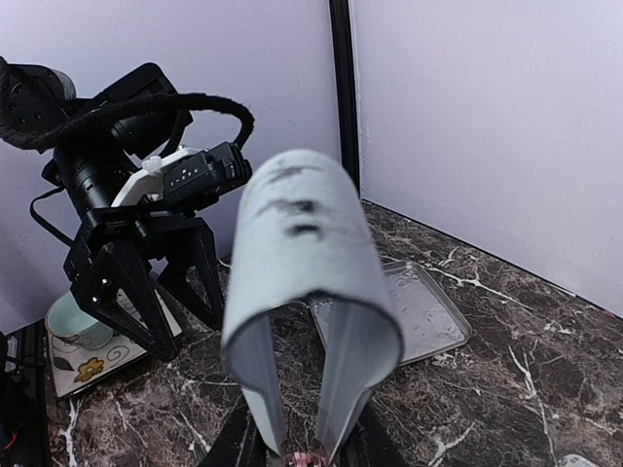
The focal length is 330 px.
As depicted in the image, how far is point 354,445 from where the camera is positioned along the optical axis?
0.064m

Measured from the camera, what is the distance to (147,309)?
0.597 ft

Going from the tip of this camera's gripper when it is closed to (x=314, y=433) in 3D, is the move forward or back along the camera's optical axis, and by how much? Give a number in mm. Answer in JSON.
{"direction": "back", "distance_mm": 24}

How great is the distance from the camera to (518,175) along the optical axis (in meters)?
0.453

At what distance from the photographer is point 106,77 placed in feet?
1.358

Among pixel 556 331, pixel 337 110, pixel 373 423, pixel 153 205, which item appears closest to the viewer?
pixel 373 423

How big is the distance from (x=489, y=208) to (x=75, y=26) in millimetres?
736

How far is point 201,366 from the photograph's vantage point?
0.382 meters

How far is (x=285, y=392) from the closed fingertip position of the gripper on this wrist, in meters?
0.278

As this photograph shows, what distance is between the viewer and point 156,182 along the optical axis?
0.198 meters

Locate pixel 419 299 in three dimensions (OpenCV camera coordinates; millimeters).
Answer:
(165, 92, 447)

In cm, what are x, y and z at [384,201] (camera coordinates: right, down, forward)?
(18.4, -7.2, 73.9)

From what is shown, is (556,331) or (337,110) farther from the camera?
(337,110)

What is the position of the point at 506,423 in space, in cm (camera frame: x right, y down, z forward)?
(21.2, 19.7, 26.3)

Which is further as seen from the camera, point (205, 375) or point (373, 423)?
point (205, 375)

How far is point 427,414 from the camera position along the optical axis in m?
0.295

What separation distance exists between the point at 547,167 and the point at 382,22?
402mm

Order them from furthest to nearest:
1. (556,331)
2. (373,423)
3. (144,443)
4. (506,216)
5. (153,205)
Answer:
(506,216)
(556,331)
(144,443)
(153,205)
(373,423)

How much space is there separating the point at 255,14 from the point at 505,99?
0.452 meters

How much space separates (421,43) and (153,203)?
0.531m

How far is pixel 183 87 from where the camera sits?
49.5cm

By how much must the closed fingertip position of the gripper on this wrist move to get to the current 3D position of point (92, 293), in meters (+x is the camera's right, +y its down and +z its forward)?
(-0.137, -0.013, 0.092)

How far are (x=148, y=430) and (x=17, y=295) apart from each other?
0.366m

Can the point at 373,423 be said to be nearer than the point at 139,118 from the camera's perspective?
Yes

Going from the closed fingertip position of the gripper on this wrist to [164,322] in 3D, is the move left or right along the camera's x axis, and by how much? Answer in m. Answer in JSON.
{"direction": "left", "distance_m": 0.085}

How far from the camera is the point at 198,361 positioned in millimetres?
389

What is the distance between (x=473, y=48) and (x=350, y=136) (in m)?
0.347
